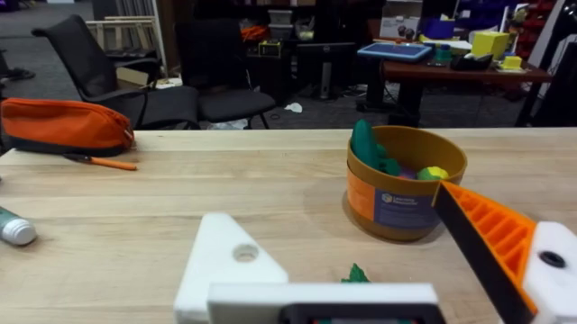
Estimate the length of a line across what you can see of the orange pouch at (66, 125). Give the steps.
Real size ≈ 9.8 cm
Edges: (65, 156), (68, 101)
Apparent size = √((68 − 65)² + (156 − 101)²) = 55 px
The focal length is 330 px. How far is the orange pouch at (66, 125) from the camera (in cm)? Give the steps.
Depth = focal length × real size ÷ apparent size = 330 × 9.8 ÷ 55 = 58.8 cm
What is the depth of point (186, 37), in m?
2.023
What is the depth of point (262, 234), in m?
0.416
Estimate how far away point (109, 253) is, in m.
0.390
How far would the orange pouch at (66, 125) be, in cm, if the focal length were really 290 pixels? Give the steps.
Depth = focal length × real size ÷ apparent size = 290 × 9.8 ÷ 55 = 51.7 cm
